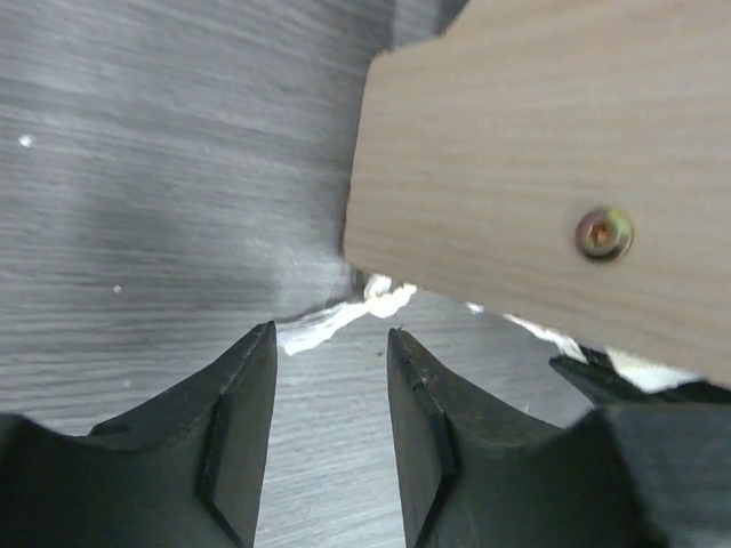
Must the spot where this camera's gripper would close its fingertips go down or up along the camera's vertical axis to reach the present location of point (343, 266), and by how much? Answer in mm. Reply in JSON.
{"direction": "up", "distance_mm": 22}

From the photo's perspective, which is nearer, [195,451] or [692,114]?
[195,451]

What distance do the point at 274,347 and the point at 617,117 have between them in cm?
9.7

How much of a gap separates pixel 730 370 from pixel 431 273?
7.4 centimetres

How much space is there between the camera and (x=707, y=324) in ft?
0.304

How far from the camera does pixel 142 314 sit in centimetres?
14.6

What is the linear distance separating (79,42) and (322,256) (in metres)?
0.098

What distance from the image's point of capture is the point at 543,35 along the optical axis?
4.74 inches

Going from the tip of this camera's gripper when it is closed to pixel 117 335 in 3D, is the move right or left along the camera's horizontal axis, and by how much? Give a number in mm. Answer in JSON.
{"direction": "left", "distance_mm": 63}

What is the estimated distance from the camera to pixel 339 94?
172 millimetres

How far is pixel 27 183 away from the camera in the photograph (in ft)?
0.403

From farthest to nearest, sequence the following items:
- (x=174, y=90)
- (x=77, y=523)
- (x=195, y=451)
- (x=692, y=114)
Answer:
(x=174, y=90) → (x=692, y=114) → (x=195, y=451) → (x=77, y=523)

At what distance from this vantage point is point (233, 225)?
158 millimetres

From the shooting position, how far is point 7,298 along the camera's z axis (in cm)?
12.5

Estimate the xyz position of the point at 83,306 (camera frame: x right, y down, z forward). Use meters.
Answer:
(-0.081, 0.009, 0.136)

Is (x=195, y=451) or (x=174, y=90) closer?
(x=195, y=451)

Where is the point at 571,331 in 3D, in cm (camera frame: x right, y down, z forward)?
(4.5, 1.3, 11.2)

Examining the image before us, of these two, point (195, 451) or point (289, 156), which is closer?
point (195, 451)

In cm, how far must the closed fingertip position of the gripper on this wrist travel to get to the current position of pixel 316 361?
4.3

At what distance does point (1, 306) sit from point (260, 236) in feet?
0.250

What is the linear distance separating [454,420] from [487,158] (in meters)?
0.080

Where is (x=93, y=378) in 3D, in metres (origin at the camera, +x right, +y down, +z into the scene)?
(-0.081, 0.031, 0.141)

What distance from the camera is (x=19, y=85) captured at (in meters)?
0.118

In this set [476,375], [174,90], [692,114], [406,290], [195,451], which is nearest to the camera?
[195,451]

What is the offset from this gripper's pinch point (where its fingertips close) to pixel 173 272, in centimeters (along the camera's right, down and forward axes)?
(-4.9, -1.9, 0.1)

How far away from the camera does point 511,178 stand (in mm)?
125
